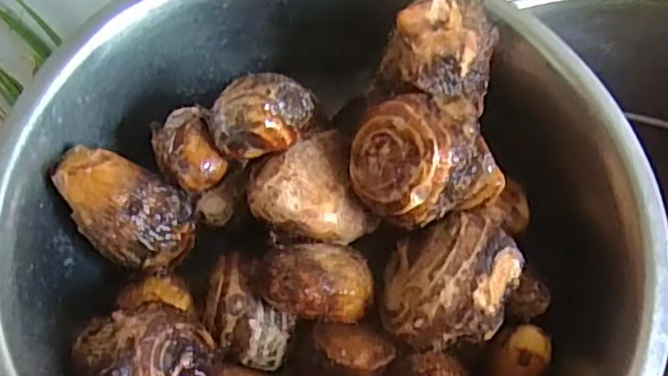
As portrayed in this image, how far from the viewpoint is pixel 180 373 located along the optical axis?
17.7 cm

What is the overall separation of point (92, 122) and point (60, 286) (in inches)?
2.24

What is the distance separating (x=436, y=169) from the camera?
186 millimetres

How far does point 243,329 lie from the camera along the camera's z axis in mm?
199

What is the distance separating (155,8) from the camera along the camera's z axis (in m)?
0.218

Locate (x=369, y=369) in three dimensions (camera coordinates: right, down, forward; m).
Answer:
(0.011, 0.056, 0.195)

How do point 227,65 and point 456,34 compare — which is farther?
point 227,65

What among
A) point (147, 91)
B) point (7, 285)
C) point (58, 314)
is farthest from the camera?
point (147, 91)

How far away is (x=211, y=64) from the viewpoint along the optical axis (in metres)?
0.252

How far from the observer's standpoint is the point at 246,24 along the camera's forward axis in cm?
24.6

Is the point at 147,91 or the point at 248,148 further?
the point at 147,91

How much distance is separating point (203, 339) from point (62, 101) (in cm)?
8.8

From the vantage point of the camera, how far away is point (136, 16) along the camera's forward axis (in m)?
0.214

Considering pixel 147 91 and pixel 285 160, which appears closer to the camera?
pixel 285 160

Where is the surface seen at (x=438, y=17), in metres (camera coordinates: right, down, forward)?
(0.032, -0.052, 0.192)

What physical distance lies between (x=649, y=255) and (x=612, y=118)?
48 mm

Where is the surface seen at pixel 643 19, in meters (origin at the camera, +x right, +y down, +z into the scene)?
(0.185, -0.100, 0.376)

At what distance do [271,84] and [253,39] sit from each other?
64 millimetres

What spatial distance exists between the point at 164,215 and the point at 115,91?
0.051 meters

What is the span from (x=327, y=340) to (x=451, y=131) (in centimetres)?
7.7

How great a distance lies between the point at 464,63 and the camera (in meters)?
0.210

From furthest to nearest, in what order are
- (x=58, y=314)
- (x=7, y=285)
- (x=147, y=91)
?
(x=147, y=91) → (x=58, y=314) → (x=7, y=285)

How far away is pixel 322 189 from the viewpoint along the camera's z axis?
0.664 ft
